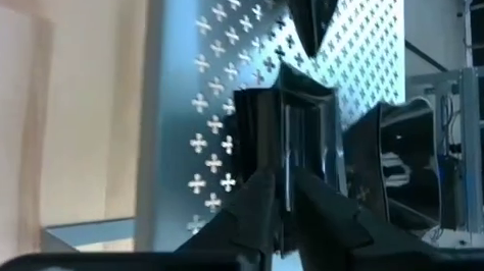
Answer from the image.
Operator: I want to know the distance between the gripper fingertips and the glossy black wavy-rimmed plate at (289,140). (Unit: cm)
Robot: 2.8 centimeters
